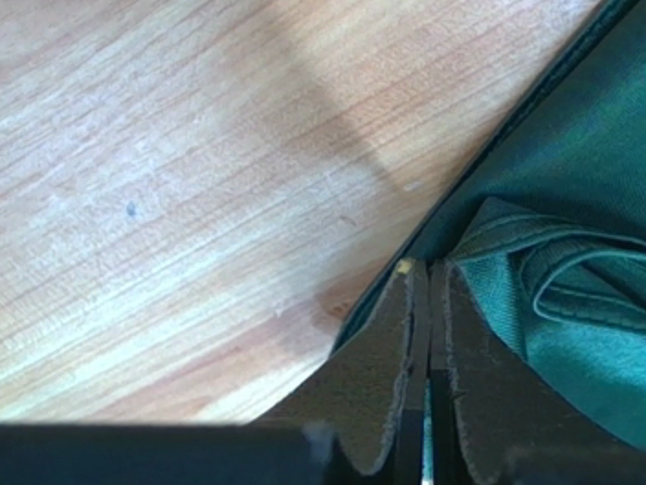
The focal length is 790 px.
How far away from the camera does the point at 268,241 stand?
17.3 centimetres

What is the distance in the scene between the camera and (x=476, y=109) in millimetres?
157

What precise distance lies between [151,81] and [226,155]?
20 millimetres

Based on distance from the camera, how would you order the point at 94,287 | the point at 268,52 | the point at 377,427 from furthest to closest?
the point at 94,287 → the point at 268,52 → the point at 377,427

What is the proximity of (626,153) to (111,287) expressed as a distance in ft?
0.37

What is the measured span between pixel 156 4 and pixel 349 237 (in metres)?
0.06

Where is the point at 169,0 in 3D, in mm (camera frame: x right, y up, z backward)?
(-27, 43, -143)

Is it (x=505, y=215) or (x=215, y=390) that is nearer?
(x=505, y=215)

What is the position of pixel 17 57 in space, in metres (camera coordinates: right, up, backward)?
(-0.054, 0.033, -0.149)

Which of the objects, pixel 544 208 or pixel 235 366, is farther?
pixel 235 366

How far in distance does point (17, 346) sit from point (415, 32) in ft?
0.36

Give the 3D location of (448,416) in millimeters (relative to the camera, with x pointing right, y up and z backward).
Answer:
(13, -17, -78)

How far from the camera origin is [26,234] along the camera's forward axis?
170mm

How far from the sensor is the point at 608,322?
17.9 centimetres

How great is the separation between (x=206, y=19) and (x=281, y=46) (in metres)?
0.01

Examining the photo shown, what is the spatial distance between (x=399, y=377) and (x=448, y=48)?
8.0 centimetres

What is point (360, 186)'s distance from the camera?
166 mm

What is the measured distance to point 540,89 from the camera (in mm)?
154

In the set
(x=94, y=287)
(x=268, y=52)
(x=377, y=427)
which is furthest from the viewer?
(x=94, y=287)

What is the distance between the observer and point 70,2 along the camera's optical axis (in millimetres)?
143

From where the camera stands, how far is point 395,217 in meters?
0.17

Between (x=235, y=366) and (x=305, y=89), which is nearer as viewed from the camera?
(x=305, y=89)

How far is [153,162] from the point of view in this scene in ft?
0.53
